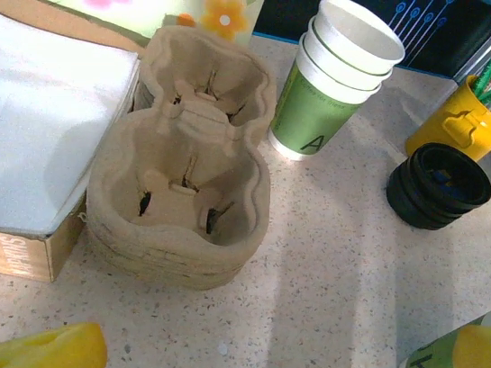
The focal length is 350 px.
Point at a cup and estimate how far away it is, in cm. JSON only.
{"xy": [464, 125], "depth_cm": 42.6}
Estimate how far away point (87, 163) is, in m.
0.242
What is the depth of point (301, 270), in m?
0.316
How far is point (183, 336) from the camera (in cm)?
24.4
